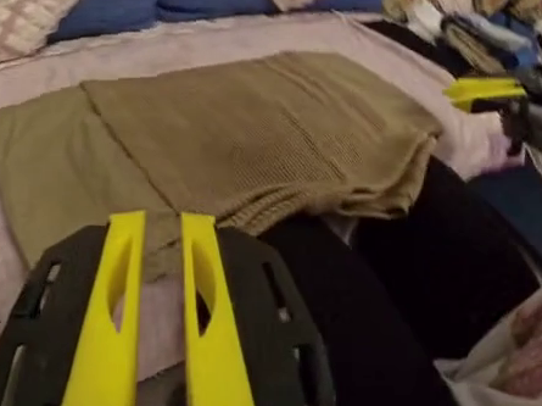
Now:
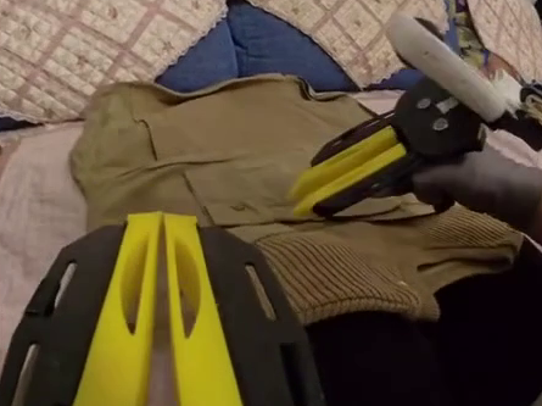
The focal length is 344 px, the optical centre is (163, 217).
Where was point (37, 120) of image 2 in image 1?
out of view
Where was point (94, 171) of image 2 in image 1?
[21, 134]
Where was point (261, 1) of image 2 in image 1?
out of view
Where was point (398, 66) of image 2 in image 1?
out of view
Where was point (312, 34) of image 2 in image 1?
out of view
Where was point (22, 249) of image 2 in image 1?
out of view
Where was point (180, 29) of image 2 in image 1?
out of view
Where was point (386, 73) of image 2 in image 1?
out of view
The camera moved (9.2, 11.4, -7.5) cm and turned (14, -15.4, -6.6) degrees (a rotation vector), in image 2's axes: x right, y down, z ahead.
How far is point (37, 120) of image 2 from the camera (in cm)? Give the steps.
Same point in image 1: out of view, so can't triangulate
Estimated depth ~ 151.8 cm
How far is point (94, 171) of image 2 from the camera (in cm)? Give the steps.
Same point in image 1: (21, 134)
Lens distortion: too large to triangulate
Estimated depth ~ 101.6 cm
